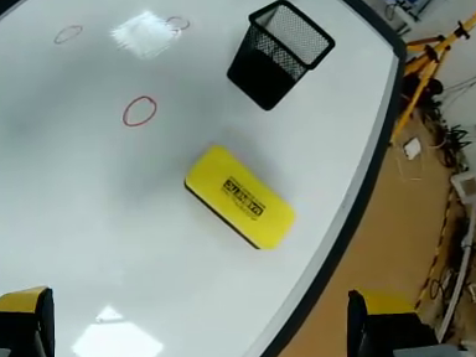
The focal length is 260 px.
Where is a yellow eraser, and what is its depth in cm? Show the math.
Location: (223, 184)
Edges: (199, 161), (283, 237)
Size in the image = √((283 − 199)² + (237 − 161)²) = 113 px
Real size ≈ 10.9 cm
Distance = focal length × real size / size in the image = 260 × 10.9 / 113 = 25.1 cm
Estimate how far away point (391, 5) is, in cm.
102.6
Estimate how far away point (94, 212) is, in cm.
23.9
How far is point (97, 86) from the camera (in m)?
0.269
